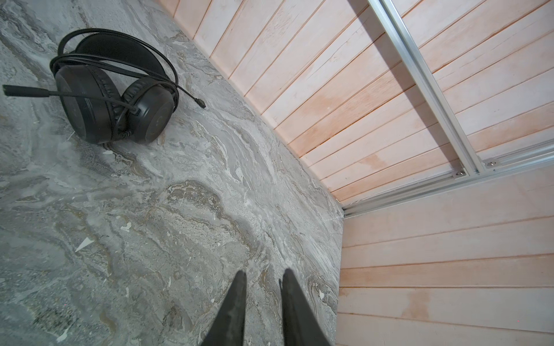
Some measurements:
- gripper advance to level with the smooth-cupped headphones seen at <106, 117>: 0.20 meters
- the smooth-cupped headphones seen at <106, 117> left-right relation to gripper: Left
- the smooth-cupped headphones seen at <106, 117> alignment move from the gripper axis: 0.20 meters to the left, 0.03 meters up
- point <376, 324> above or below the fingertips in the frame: Below
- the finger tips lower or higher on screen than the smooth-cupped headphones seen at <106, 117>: Lower
